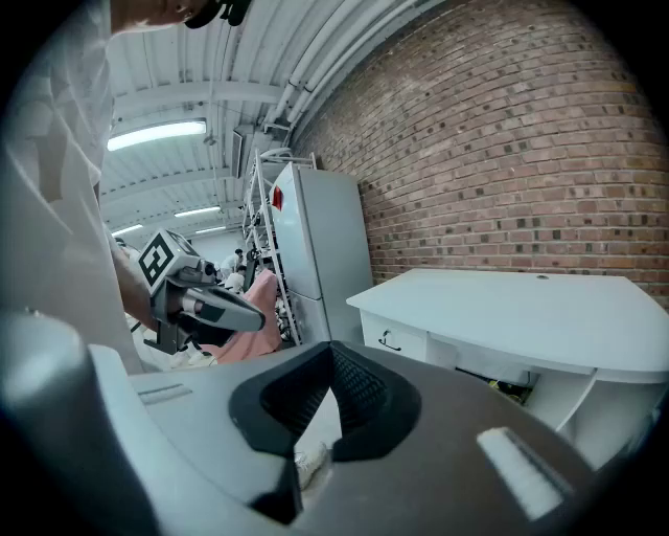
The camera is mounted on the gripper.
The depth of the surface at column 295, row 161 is 148 cm.
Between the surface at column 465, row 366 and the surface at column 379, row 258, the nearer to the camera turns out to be the surface at column 465, row 366.
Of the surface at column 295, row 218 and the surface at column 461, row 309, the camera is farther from the surface at column 295, row 218.
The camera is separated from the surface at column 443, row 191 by 73 cm.
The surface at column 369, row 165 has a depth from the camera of 109 cm.
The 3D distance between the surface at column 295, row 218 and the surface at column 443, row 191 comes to 87 cm.
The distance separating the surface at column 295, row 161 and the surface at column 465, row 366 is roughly 225 cm.
